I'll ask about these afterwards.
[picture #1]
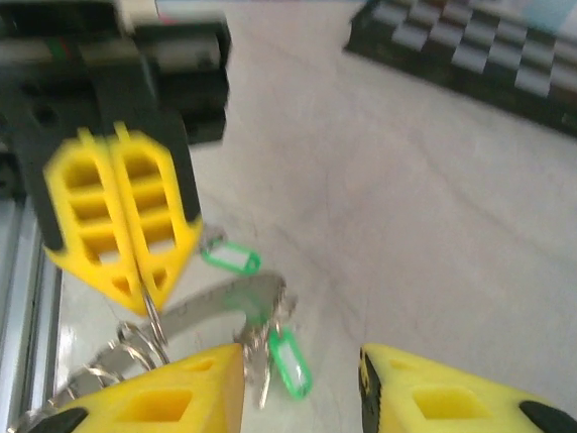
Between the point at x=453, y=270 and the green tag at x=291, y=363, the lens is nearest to the green tag at x=291, y=363.
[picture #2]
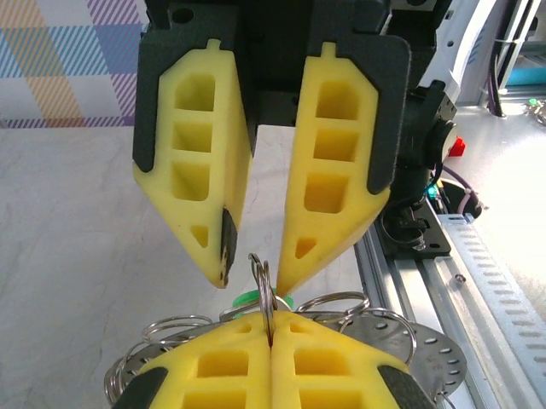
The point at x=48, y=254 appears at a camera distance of 380 millimetres.
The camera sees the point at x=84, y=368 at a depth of 276 millimetres.
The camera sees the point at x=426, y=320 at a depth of 297 millimetres.
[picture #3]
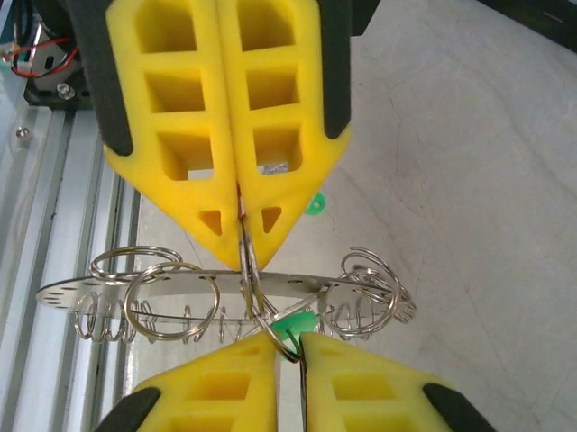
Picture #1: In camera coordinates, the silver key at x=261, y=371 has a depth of 271 millimetres.
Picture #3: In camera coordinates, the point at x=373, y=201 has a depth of 301 millimetres.
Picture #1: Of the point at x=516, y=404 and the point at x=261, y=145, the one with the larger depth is the point at x=261, y=145.
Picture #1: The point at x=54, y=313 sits 280 millimetres from the camera.
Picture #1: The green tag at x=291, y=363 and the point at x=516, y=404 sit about 218 millimetres from each other.
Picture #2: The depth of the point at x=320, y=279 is 339 millimetres.
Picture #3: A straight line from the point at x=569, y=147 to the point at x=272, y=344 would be 400 millimetres long.
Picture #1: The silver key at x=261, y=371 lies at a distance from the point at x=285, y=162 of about 202 millimetres.
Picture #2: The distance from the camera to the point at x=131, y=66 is 647 millimetres.
